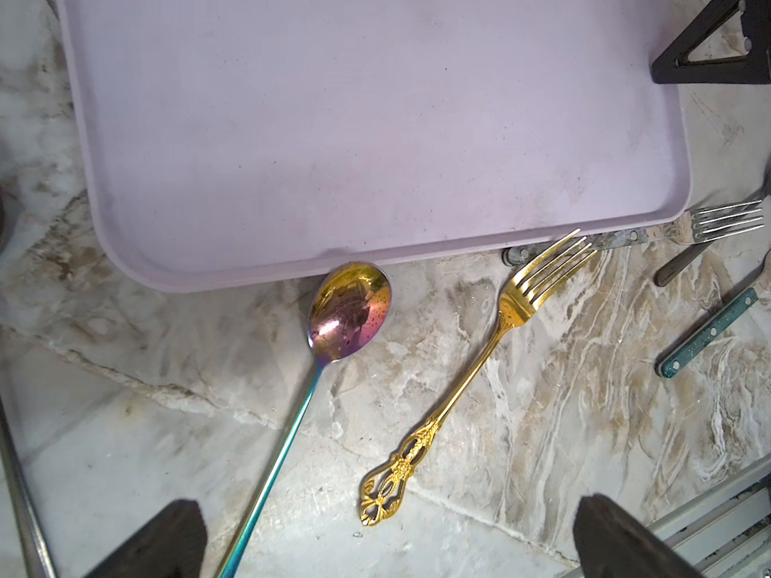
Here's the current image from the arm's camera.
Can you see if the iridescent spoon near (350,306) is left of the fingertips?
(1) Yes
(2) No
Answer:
(1) Yes
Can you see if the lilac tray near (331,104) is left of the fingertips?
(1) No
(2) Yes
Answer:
(2) Yes
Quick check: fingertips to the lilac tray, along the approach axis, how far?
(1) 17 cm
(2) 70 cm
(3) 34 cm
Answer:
(1) 17 cm
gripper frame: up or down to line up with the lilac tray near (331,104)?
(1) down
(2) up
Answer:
(2) up
